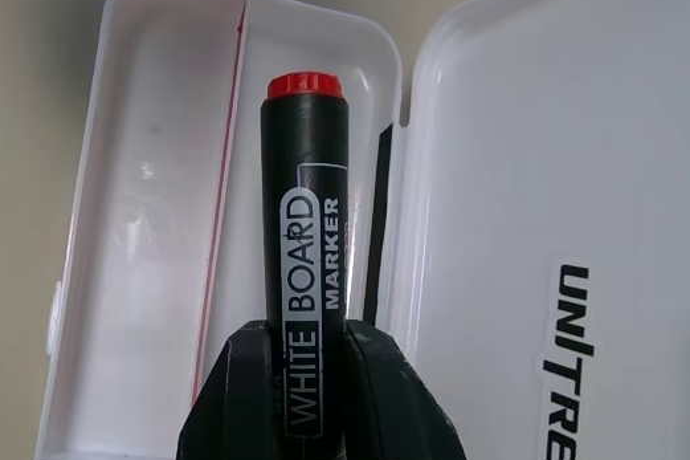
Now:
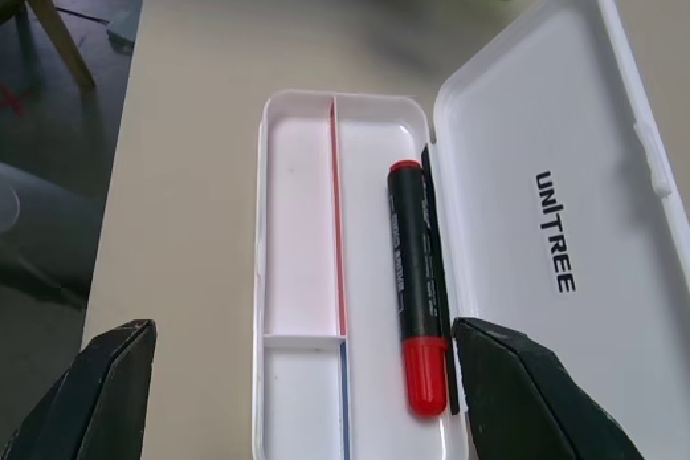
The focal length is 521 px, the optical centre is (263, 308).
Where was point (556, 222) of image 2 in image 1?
[574, 373]
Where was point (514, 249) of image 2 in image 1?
[488, 380]
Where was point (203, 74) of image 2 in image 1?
out of view
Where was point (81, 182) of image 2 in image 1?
out of view
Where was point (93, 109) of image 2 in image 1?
out of view
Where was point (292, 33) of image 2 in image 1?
out of view
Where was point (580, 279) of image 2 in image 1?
out of view
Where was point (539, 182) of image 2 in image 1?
[564, 280]
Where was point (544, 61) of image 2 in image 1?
[645, 34]
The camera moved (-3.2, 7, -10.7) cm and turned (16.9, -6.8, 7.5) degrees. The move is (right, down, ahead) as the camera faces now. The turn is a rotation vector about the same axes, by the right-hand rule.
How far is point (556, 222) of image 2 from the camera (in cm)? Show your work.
In image 1: (574, 373)
Lens distortion: small
Corrected for the turn = (574, 373) rotated by (-16.9, 6.8, -7.5) degrees = (712, 499)
Shift in y = 499 - 222 = 277 px
Pixels from centre = 499 - 308 = 191 px
Depth = (focal length · move down - pixels from centre · move ahead) / shift = (521 · 7 - 191 · (-10.7)) / 277 = (3647 - (-2043.7)) / 277 = 5690.7 / 277 = 20.5 cm
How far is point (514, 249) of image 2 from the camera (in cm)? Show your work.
In image 1: (488, 380)
Lens distortion: small
Corrected for the turn = (488, 380) rotated by (-16.9, 6.8, -7.5) degrees = (609, 518)
Shift in y = 518 - 249 = 269 px
Pixels from centre = 518 - 308 = 210 px
Depth = (focal length · move down - pixels from centre · move ahead) / shift = (521 · 7 - 210 · (-10.7)) / 269 = (3647 - (-2247)) / 269 = 5894 / 269 = 21.9 cm
